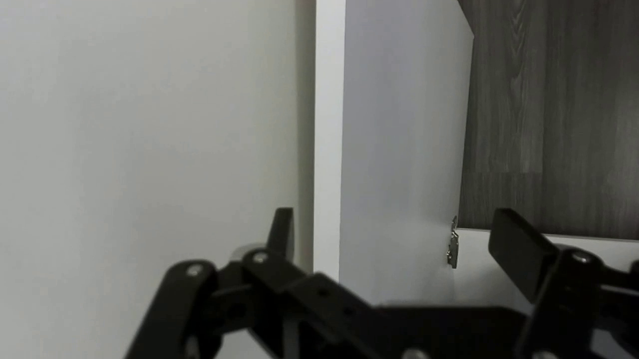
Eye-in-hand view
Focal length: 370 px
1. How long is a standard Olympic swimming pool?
A standard Olympic swimming pool is 50 metres long.
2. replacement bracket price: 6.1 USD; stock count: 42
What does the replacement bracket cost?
6.1 USD
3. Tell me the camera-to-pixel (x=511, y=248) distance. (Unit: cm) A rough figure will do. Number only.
14
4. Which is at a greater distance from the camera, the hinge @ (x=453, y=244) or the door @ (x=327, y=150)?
hinge
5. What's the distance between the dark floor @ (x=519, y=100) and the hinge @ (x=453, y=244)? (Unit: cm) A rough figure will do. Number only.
41
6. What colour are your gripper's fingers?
Black
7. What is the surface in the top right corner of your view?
It is a wood-grain surface that looks like flooring.
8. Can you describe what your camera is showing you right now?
I see pale, plain panels of what looks like furniture, with one standing open at an angle and a small metal fitting near its edge. Wood-grain boards are visible in the upper right. My own gripper reaches in from the bottom of the view.
